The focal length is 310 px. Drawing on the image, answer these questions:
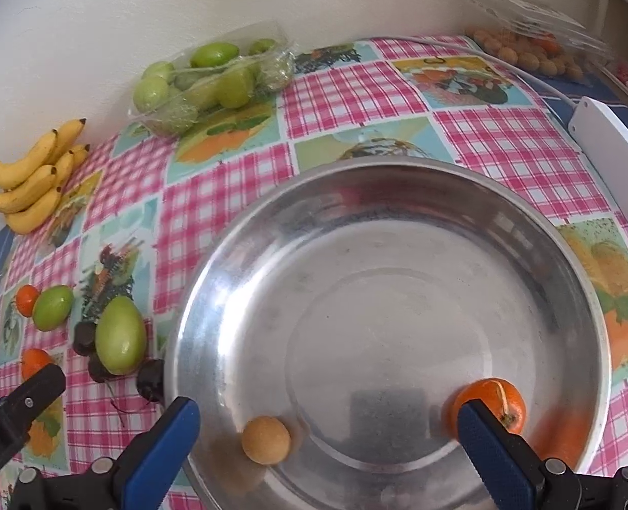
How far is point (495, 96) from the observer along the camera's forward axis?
23.8 cm

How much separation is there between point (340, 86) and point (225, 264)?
22.5 cm

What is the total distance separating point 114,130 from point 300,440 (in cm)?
49.2

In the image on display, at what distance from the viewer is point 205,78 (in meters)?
0.281

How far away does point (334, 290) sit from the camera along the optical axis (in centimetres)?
18.2

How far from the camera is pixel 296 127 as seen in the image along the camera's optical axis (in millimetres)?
259

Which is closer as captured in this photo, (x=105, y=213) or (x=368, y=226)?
(x=368, y=226)

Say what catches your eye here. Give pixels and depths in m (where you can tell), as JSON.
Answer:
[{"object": "small tan fruit", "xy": [266, 439], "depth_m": 0.132}, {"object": "steel bowl", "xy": [371, 236], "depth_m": 0.192}, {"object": "white box", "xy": [621, 158]}]

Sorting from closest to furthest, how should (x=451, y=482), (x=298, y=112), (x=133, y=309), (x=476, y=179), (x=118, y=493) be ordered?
(x=118, y=493)
(x=451, y=482)
(x=476, y=179)
(x=133, y=309)
(x=298, y=112)

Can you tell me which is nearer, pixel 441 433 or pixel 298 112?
pixel 441 433

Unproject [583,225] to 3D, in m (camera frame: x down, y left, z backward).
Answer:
(-0.032, -0.194, -0.163)

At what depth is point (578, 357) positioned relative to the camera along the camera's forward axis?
111 millimetres

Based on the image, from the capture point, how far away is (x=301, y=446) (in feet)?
0.469

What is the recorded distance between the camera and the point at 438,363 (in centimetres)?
14.8

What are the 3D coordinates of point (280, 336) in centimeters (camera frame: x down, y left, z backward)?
(4.7, 1.9, -17.6)

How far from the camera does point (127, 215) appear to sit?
26.7 centimetres

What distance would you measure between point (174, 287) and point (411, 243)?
0.167 m

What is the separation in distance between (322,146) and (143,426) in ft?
0.820
